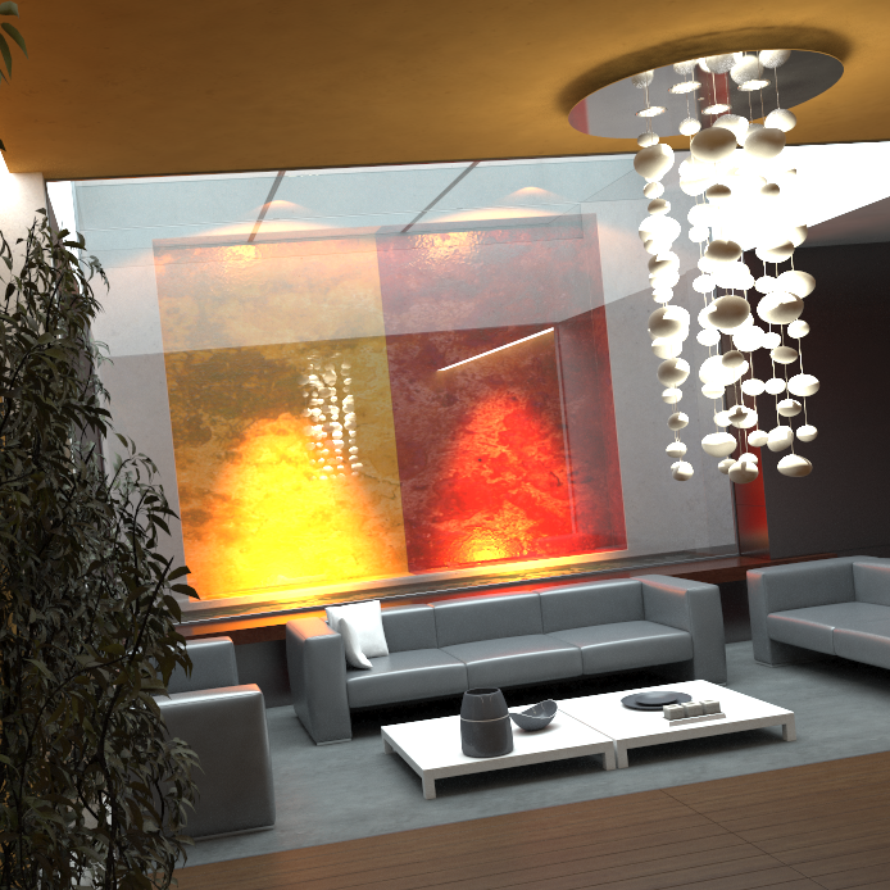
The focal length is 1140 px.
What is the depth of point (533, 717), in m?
6.096
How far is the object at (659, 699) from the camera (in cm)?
645.6
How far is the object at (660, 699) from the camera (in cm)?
645.7
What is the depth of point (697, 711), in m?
5.965
